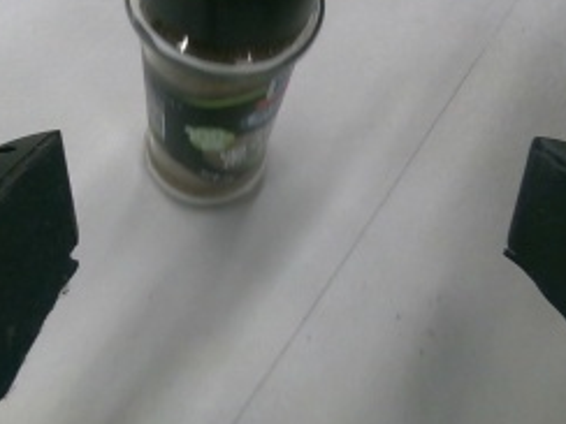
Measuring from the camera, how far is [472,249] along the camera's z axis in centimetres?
18.1

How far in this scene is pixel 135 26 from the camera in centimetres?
10.3

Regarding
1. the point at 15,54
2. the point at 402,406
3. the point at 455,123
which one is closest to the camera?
the point at 402,406

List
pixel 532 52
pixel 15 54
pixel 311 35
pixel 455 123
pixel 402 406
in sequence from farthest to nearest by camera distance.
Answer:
1. pixel 532 52
2. pixel 455 123
3. pixel 15 54
4. pixel 402 406
5. pixel 311 35

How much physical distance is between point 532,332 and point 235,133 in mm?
123

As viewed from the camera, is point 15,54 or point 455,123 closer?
point 15,54

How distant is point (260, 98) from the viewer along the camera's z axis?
11.8 centimetres

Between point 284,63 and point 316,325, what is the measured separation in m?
0.087

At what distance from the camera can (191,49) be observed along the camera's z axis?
3.91 inches

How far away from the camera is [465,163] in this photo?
0.194 metres

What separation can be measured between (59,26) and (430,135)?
14.7 centimetres

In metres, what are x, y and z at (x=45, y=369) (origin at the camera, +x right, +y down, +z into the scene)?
(-0.069, 0.045, 0.142)

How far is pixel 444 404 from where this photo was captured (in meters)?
0.159

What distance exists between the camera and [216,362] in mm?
151

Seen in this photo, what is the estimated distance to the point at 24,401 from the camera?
13.8cm

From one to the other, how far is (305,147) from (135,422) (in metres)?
0.106

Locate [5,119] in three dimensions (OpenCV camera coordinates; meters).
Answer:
(-0.095, -0.032, 0.168)

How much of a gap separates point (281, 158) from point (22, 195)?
11.7 cm

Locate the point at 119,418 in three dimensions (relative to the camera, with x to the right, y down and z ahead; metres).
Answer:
(-0.046, 0.059, 0.141)

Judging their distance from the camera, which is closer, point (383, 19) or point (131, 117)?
point (131, 117)

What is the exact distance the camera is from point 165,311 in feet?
0.506

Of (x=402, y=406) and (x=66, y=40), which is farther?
(x=66, y=40)

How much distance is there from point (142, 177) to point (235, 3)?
9.4 centimetres
